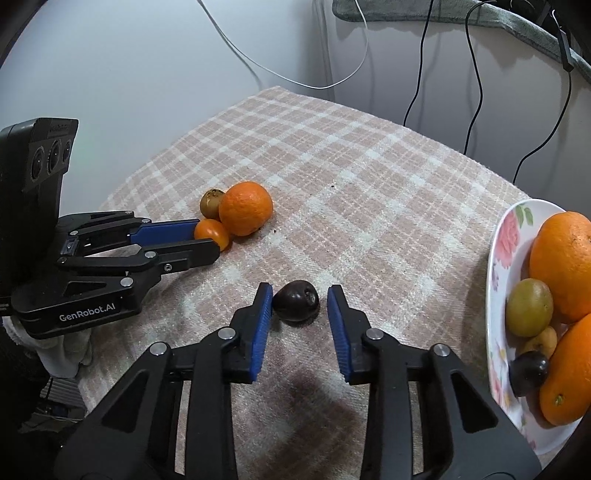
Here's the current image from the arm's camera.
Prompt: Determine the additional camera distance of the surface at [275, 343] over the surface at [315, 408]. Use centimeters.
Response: 2.5

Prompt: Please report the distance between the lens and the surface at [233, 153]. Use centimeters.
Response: 23.4

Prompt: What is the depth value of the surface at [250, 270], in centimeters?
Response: 14.7

